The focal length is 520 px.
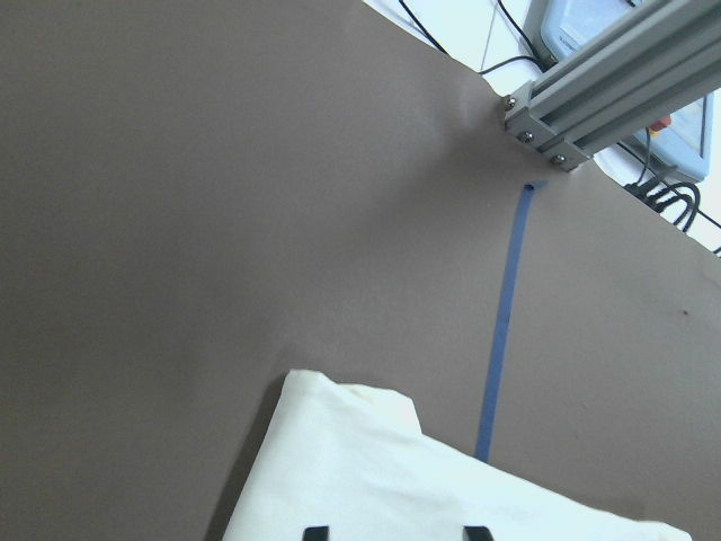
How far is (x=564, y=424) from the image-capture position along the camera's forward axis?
32.6 centimetres

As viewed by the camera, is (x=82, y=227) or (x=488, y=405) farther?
(x=488, y=405)

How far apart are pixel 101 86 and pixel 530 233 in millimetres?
269

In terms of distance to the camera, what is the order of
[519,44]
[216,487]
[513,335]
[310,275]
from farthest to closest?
[519,44] > [513,335] > [310,275] > [216,487]

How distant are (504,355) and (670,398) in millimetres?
166

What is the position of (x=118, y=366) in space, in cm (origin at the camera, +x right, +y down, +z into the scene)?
(-9.8, 3.8, 21.2)

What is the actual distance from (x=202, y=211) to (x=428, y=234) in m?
0.133

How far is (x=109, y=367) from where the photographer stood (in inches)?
8.27

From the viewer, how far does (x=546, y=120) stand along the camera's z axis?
0.356 metres

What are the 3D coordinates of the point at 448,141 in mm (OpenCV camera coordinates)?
(57, -86, 343)

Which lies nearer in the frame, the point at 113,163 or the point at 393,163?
the point at 113,163

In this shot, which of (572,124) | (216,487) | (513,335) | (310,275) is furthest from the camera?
(572,124)

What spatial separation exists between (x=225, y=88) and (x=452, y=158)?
14.8 centimetres

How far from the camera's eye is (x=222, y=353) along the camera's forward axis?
9.21 inches

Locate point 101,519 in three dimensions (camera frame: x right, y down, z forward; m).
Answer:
(-0.097, 0.092, 0.195)

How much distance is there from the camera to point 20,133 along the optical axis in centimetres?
21.7

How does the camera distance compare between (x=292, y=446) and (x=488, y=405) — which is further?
(x=488, y=405)

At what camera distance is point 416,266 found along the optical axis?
301 millimetres

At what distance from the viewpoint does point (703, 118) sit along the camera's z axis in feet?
2.350

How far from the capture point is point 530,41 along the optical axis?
61.2 centimetres

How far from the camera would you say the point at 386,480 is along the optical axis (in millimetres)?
255

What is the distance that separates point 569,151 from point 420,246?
0.147m

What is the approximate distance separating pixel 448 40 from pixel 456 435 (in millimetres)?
419
